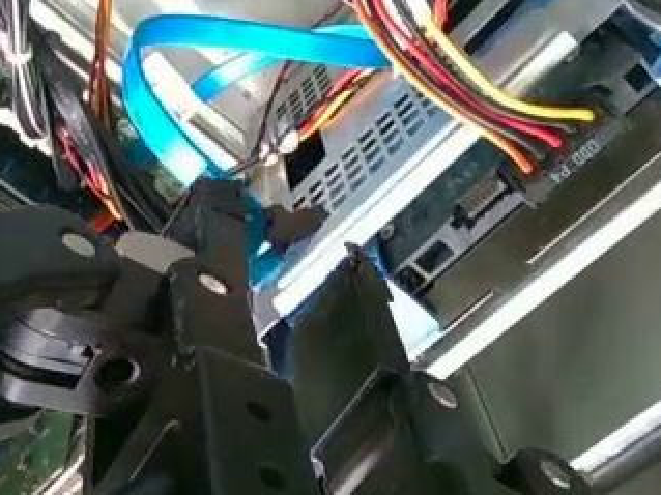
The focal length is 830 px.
Quick one: depth of the spot at pixel (293,438) (m)? Roughly is fine. Leave out the unit.
0.09
What's the spatial distance between the spot at pixel (581,233) and the spot at pixel (199,450) (m)? Roughly is fine. Leave out the unit.
0.13
Would you say the spot at pixel (620,446) or the spot at pixel (127,13) is farther from the camera?
spot at pixel (127,13)
Can you tell if the spot at pixel (199,450) is more than 0.2 meters away from the camera? Return a boolean.
false
How far would I have to move to get from the spot at pixel (620,446) to the spot at pixel (293,438) in a straight line (m)? Roughly is fine. Leave out the unit.
0.14
I need the actual distance from the spot at pixel (506,148) to the spot at pixel (516,365), not the on-screen one. Report lengths in m. Roughly is fine. Leave out the unit.
0.13
